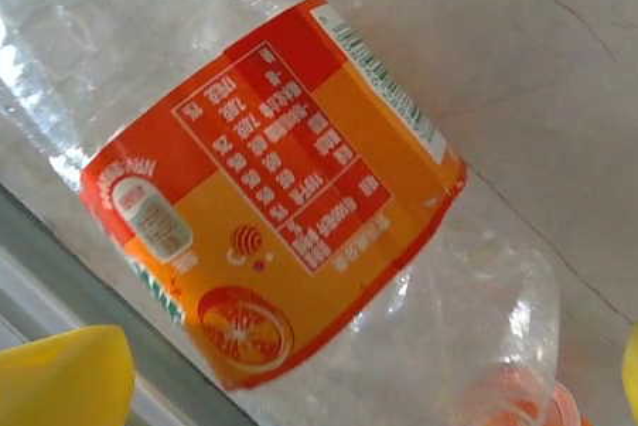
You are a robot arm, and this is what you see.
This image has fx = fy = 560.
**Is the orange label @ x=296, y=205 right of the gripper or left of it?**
Left.

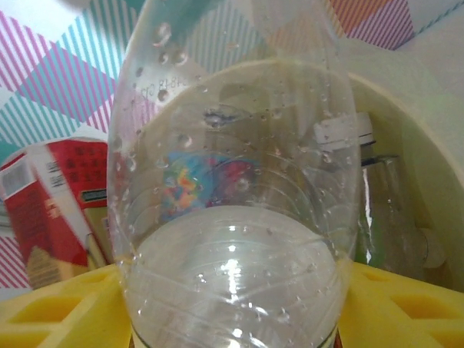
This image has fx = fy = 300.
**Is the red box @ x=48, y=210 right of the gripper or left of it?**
Left.

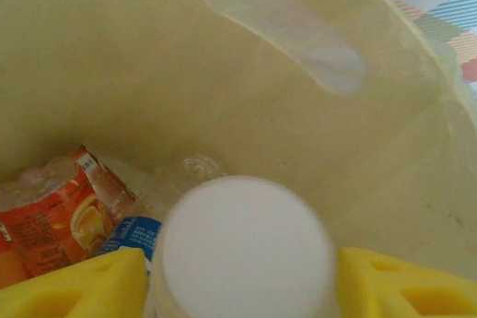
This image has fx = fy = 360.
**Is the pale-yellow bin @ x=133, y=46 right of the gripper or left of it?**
Left.

